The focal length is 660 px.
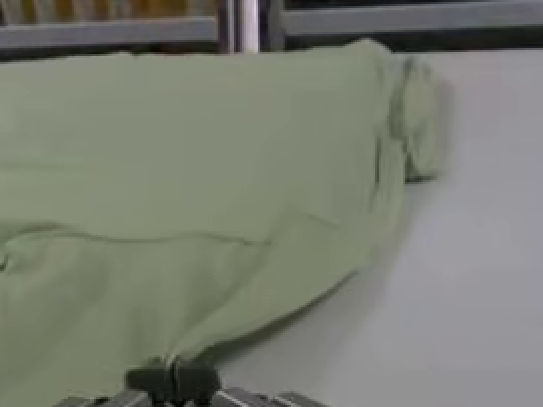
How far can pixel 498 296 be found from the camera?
326 mm

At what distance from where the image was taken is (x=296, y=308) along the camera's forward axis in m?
0.31

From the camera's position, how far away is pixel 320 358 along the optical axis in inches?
11.16

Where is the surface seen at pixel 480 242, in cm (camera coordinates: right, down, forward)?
(10.8, 2.1, 37.0)

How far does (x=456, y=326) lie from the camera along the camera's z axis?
30.5 centimetres

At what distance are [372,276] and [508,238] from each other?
0.08 metres

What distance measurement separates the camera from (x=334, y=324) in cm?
30.6

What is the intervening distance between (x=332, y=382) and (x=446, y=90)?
0.39 metres

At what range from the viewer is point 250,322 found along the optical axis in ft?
0.96

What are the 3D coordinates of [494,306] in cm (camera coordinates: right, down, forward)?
(10.0, 4.7, 31.9)

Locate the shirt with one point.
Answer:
(90, 180)

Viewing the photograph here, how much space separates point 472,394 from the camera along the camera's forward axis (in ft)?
0.87

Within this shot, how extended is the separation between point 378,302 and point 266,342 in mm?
61

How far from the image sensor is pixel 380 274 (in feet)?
1.13
